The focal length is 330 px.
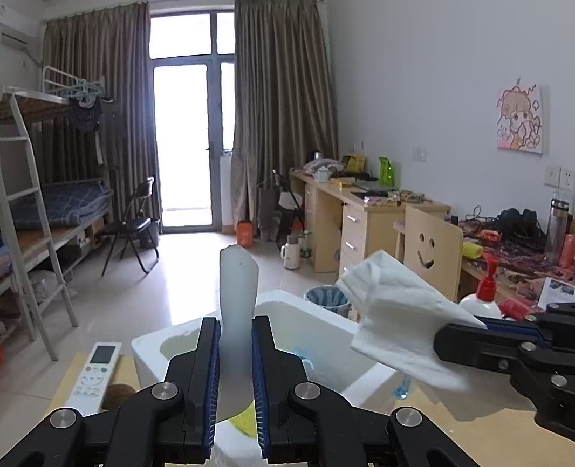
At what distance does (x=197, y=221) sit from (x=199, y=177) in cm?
50.2

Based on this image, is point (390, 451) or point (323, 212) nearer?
point (390, 451)

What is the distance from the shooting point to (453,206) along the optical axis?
5.712 feet

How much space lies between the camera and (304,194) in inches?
121.22

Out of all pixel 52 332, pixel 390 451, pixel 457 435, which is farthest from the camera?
pixel 52 332

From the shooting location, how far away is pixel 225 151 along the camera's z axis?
3.560 m

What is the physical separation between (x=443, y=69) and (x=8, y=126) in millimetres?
3741

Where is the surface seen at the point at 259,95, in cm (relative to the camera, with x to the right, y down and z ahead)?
(-25.5, -145.5, 328.2)

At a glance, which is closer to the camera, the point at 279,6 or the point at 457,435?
the point at 457,435

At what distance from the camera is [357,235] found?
181.6 cm

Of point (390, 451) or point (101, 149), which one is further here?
point (101, 149)

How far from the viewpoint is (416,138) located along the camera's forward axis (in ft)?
6.753

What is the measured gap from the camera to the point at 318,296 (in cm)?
176.2

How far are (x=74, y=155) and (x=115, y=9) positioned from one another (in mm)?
1749

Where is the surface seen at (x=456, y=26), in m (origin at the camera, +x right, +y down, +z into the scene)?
(0.997, -1.140, 1.421)

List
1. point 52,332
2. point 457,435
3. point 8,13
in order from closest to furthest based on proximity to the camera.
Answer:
point 457,435, point 52,332, point 8,13

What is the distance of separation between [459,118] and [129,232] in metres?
2.520

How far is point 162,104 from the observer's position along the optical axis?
328.5 cm

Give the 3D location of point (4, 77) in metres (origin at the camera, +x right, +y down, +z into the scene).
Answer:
(-2.646, -1.571, 2.066)

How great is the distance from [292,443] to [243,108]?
3.529 meters

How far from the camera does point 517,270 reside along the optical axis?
832 millimetres

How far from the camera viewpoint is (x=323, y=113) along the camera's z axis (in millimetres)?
3449

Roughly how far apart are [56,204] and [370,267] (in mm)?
3165
